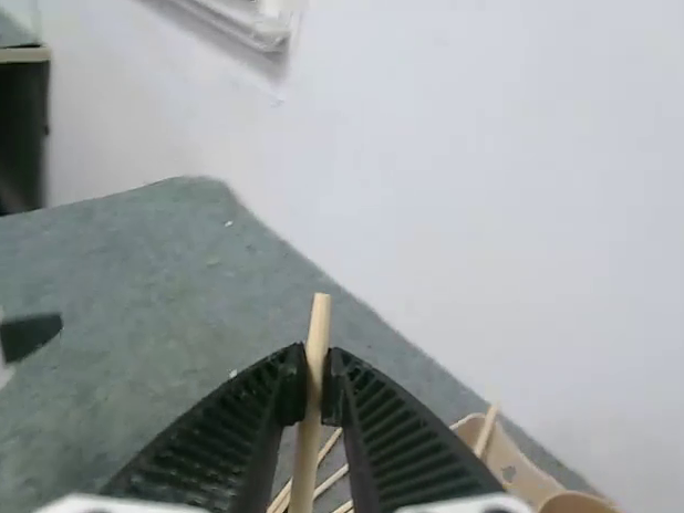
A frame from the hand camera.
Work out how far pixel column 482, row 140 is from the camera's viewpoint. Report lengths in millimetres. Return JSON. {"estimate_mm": 496}
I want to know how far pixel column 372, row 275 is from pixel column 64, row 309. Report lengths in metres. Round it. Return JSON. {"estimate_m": 0.35}
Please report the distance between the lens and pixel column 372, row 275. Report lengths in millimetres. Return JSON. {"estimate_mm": 659}
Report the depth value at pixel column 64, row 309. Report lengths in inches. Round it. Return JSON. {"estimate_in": 20}
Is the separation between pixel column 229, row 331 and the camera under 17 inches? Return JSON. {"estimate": false}
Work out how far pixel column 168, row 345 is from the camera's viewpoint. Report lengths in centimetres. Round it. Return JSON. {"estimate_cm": 51}
